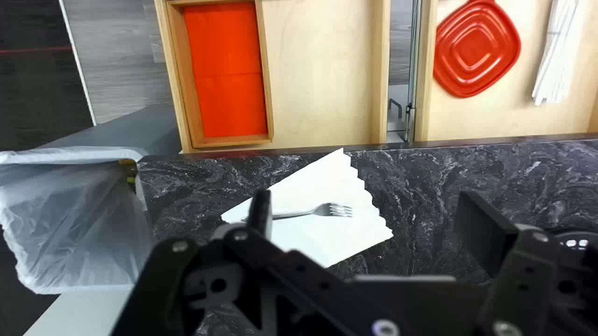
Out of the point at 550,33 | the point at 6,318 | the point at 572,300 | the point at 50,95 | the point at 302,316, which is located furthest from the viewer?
the point at 50,95

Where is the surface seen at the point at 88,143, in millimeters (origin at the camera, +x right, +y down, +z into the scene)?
(-532, -66, 861)

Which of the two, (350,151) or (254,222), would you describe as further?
(350,151)

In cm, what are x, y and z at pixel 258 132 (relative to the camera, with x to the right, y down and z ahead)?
(-8.8, -7.4, 69.9)

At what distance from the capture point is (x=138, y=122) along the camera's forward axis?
1.112 m

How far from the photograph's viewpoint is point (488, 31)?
2.086 feet

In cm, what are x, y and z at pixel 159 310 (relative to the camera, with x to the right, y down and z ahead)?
(-3.4, 3.4, 8.2)

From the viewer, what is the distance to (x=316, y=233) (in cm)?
62.0

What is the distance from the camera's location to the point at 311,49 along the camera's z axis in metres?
0.655

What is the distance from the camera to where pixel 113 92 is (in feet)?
4.566

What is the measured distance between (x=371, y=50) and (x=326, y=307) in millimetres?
646

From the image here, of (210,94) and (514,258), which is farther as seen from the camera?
(210,94)

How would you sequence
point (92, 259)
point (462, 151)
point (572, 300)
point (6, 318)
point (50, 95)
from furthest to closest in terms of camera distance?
point (50, 95) > point (6, 318) > point (92, 259) > point (462, 151) > point (572, 300)

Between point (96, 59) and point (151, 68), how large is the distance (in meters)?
0.212

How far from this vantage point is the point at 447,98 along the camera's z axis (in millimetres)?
686

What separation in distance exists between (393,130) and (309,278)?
0.682 metres

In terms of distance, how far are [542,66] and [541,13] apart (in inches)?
3.70

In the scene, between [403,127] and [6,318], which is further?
[6,318]

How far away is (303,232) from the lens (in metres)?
0.621

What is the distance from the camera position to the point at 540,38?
0.646m

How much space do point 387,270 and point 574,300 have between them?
1.852 ft

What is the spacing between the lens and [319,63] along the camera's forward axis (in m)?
0.664

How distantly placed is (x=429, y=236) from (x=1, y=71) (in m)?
1.686
